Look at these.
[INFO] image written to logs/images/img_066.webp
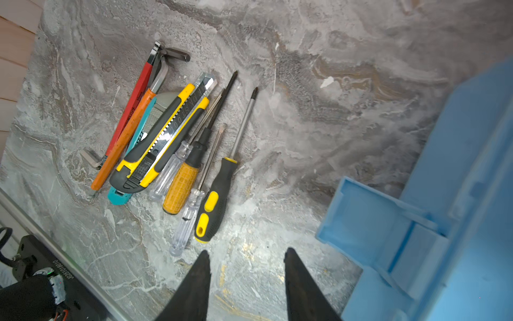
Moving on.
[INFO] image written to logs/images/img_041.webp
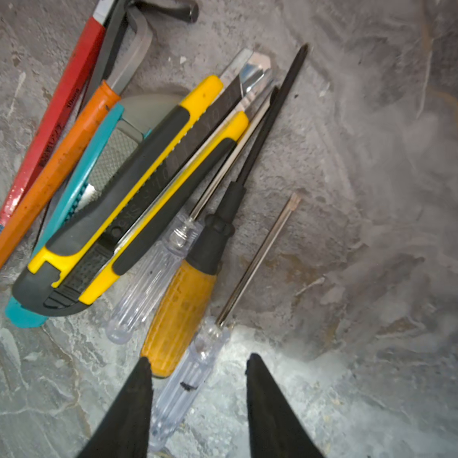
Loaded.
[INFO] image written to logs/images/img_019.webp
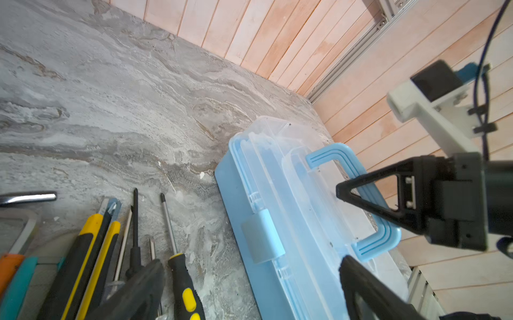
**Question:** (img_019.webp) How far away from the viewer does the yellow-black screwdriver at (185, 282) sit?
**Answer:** 0.186 m

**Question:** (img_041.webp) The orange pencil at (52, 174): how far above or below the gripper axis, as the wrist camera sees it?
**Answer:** up: 0.048 m

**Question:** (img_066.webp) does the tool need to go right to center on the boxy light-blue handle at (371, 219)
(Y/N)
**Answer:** Y

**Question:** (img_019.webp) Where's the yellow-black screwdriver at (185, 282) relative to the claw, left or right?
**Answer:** left

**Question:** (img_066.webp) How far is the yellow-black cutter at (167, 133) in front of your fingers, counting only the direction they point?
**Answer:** 0.130 m

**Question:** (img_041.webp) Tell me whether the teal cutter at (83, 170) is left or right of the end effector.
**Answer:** left

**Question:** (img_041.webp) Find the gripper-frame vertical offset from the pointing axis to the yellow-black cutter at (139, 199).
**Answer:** up: 0.041 m

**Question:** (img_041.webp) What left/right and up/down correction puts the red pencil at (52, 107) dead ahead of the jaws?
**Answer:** left: 0.080 m, up: 0.078 m

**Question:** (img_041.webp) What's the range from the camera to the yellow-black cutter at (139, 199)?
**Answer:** 0.127 m

